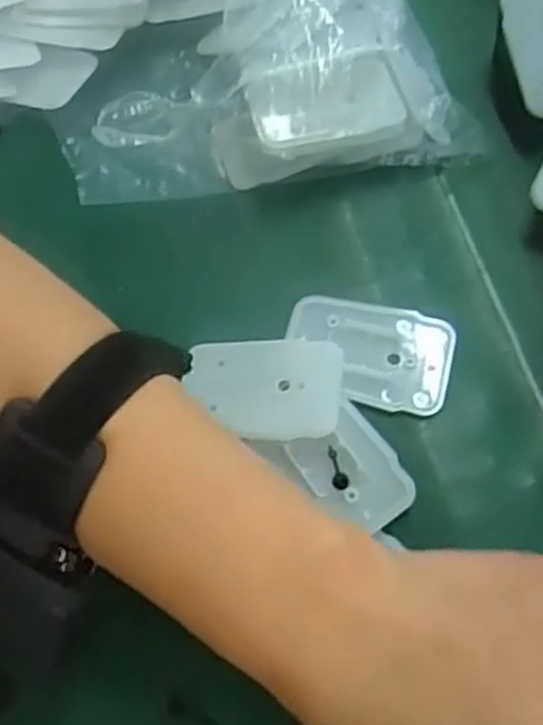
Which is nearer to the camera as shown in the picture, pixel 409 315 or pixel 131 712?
pixel 131 712

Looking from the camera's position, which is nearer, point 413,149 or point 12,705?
point 12,705

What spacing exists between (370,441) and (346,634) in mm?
100

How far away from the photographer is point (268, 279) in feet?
1.235

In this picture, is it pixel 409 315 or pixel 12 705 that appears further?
pixel 409 315

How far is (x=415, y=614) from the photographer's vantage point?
22.7 cm

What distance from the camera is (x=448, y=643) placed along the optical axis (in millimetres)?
222

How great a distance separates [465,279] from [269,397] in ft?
0.335

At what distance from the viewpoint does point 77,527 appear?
0.805 ft

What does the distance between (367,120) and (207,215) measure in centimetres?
8.7

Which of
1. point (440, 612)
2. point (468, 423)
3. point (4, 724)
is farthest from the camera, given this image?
point (468, 423)

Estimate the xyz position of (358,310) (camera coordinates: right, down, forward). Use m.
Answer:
(0.038, -0.023, 0.346)

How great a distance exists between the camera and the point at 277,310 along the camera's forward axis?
1.233ft

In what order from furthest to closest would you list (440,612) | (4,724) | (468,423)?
(468,423) > (4,724) > (440,612)

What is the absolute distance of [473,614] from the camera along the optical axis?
22.5 centimetres

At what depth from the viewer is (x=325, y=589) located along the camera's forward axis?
232mm

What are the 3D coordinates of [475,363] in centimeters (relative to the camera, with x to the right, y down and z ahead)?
(8.4, 0.0, 33.4)

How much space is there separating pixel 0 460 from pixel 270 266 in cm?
17.2

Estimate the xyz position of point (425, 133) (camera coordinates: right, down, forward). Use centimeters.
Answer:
(7.2, -10.6, 36.4)

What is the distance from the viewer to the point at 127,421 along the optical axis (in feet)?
0.803

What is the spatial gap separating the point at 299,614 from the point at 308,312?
0.149m

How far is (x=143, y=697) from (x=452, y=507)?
135 millimetres

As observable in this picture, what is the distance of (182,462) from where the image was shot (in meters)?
0.245
